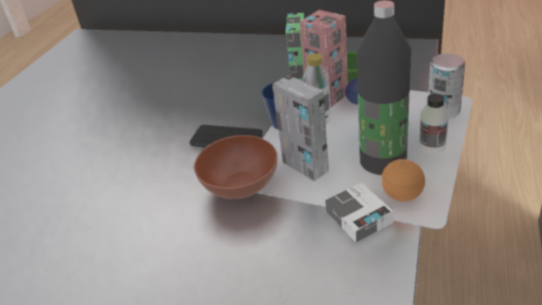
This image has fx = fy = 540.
The box at (330, 45) vs pixel (390, 116), which is nearer the lens?
[1] the box at (330, 45) [2] pixel (390, 116)

2

The bottle at (383, 91) vs pixel (454, 73), which is nearer the lens?
[1] pixel (454, 73) [2] the bottle at (383, 91)

2

Pixel (232, 132) vs pixel (439, 103), which is nearer the lens?
[1] pixel (439, 103) [2] pixel (232, 132)

1

The bowl at (236, 166) vs pixel (265, 234), which is nearer the lens?
[1] pixel (265, 234) [2] the bowl at (236, 166)

1

Pixel (414, 126) vs pixel (305, 136), which is nearer the lens?
[1] pixel (305, 136) [2] pixel (414, 126)

1

How much distance separates the camera from the can at (448, 80)?
[1] 103 cm [2] 68 cm

1

Kindly provide the distance between the box at (330, 45) and pixel (265, 234).
[1] 42 cm [2] 21 cm

1

What's the distance between the bowl at (236, 166) and the can at (448, 80)?
[1] 68 cm [2] 29 cm [3] 104 cm [4] 44 cm

4

